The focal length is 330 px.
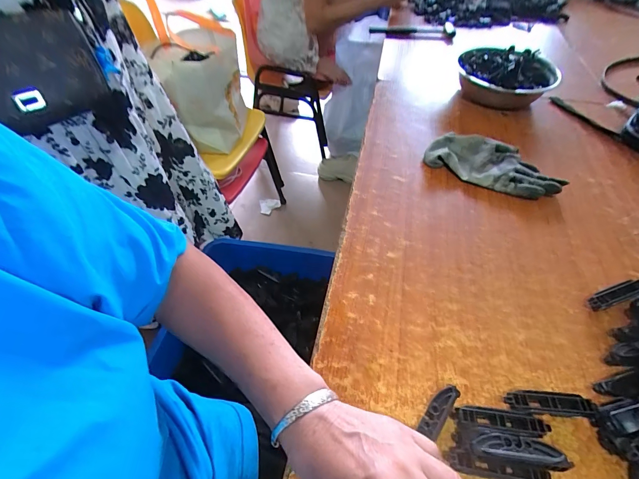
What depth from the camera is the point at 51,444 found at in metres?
0.188

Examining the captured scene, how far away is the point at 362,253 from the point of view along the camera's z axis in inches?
17.22

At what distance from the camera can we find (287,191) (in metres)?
1.435

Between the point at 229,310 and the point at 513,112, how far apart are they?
683 mm

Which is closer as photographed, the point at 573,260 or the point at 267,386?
the point at 267,386

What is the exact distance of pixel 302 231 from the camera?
127.9 centimetres

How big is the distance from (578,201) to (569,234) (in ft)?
0.279

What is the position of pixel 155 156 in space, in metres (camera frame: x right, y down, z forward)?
(-0.297, -0.149, 0.598)

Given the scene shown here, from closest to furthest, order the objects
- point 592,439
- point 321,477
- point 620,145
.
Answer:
point 321,477, point 592,439, point 620,145

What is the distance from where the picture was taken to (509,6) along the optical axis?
1090mm

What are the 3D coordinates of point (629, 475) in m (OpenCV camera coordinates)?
(0.269, 0.205, 0.288)

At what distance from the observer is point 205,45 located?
771 millimetres

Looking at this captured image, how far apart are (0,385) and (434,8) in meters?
1.351

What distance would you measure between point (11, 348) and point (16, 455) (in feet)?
0.182

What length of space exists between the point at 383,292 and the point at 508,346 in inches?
5.70

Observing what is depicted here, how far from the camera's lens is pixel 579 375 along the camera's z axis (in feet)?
1.128

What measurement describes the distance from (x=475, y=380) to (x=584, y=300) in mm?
186

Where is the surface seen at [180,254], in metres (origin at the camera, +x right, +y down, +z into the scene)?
(-0.135, 0.015, 0.323)

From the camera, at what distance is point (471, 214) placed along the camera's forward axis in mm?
496

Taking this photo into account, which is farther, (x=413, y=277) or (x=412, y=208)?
(x=412, y=208)

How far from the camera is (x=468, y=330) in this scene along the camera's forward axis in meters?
0.371

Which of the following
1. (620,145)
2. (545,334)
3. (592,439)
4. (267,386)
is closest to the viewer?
(267,386)
